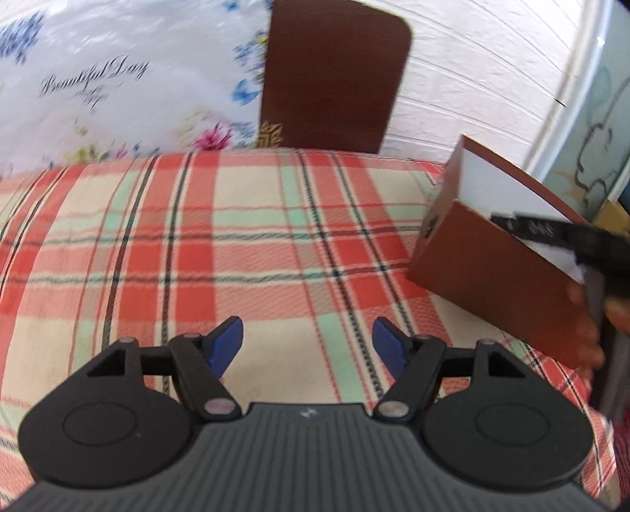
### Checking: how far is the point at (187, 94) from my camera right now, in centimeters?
31.6 cm.

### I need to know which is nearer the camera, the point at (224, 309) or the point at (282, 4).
The point at (224, 309).

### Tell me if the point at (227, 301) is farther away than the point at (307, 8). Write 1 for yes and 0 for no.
0

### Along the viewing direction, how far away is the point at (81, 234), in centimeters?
23.2 cm.

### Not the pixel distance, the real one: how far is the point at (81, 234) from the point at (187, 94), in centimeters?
21.6 cm.

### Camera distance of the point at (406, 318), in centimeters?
24.7 cm.

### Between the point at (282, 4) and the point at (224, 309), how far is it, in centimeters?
34.9 cm.

